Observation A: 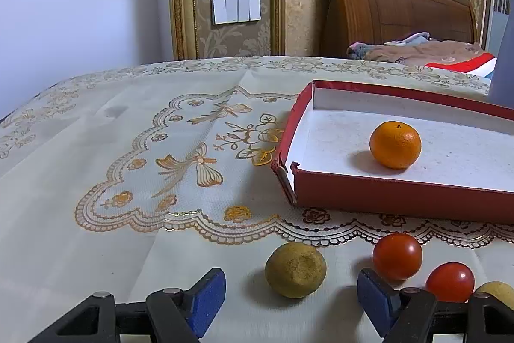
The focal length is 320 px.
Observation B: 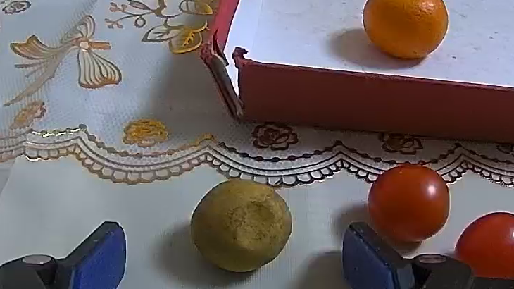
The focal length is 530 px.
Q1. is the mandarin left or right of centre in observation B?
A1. Right

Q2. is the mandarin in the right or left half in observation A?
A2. Right

